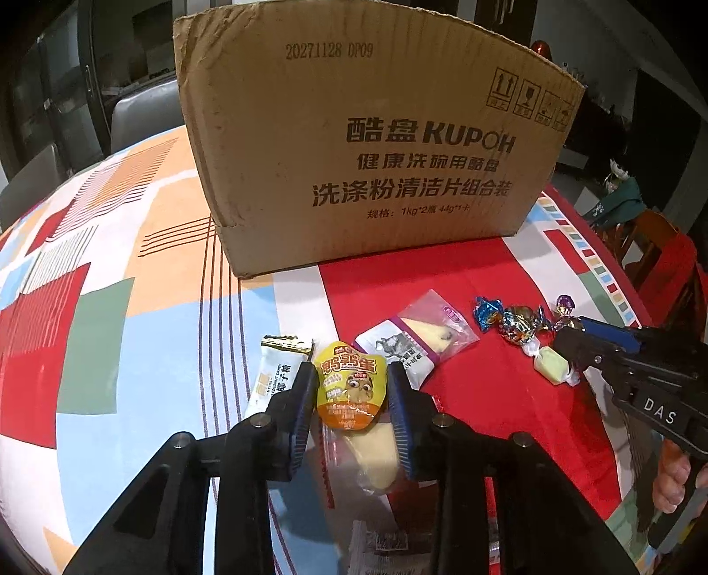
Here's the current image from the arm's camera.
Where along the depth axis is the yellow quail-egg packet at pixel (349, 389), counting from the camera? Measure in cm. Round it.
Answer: That's 11 cm.
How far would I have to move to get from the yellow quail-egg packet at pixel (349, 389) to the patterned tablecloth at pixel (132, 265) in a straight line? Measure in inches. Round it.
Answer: roughly 8 in
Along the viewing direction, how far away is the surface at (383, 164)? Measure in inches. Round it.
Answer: It's 5 in away.
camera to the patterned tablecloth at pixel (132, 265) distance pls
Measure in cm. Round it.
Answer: The camera is 17 cm from the patterned tablecloth at pixel (132, 265).
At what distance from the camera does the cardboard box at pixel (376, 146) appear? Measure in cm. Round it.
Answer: 11 cm from the camera.
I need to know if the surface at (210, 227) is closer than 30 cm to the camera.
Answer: yes
